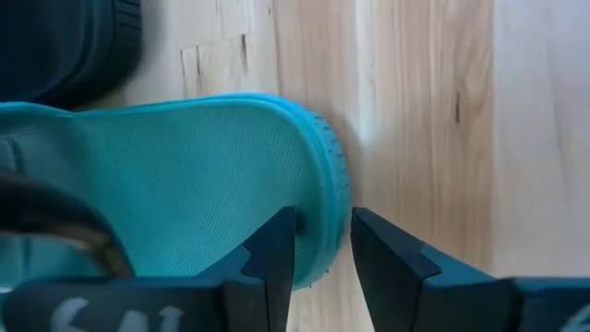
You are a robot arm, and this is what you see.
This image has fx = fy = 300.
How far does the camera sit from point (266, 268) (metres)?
0.062 m
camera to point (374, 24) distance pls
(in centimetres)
11.2 cm
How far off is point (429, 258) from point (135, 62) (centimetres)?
17.5 cm
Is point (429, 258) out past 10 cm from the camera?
no
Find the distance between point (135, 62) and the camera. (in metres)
0.166 m
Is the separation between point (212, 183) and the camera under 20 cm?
yes
